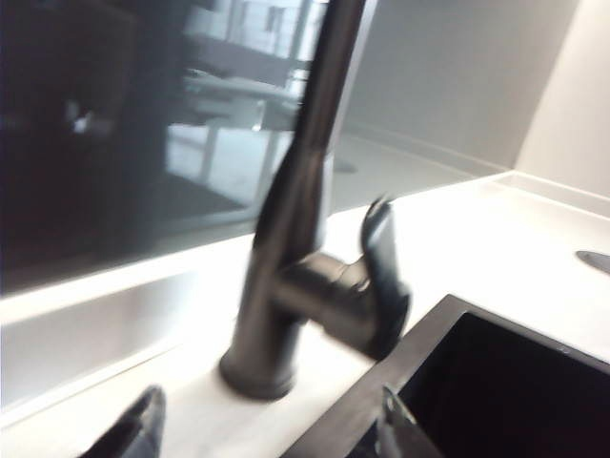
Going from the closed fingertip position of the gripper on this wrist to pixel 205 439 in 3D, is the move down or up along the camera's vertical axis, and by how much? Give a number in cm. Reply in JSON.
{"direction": "down", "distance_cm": 6.7}

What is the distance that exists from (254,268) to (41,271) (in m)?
0.105

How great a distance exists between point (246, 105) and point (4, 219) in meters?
0.161

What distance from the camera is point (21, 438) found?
0.638 ft

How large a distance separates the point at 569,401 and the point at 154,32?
16.21 inches

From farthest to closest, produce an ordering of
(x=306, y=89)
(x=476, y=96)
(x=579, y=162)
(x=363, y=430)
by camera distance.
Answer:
1. (x=579, y=162)
2. (x=476, y=96)
3. (x=363, y=430)
4. (x=306, y=89)

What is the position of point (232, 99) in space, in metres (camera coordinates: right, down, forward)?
(-0.053, -0.086, 0.285)

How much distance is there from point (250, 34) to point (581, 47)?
1.143m

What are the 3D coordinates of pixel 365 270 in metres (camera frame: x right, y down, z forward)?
(0.019, 0.014, 0.153)

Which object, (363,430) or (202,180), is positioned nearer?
(363,430)

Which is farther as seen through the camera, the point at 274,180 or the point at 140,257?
the point at 140,257

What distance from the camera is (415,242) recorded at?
60.6 cm

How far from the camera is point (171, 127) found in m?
0.253

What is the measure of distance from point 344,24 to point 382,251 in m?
0.113

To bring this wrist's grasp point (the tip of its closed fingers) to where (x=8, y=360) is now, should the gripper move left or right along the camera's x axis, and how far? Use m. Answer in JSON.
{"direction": "left", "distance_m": 0.132}

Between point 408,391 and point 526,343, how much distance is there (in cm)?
15.1

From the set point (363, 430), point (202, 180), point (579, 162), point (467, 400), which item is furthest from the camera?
point (579, 162)

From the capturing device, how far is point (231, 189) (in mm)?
315

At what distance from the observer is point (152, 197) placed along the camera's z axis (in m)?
0.259

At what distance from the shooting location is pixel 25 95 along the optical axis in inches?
7.34

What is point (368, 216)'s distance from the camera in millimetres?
145

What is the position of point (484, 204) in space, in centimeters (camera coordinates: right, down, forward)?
(37.8, -5.6, 95.7)

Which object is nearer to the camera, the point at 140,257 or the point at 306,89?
the point at 306,89

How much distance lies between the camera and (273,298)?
0.747ft

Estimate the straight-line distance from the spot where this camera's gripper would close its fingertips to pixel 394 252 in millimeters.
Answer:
86

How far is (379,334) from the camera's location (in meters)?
0.197

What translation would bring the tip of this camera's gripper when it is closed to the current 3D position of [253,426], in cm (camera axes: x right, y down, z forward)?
(-2.3, 6.7, 13.7)
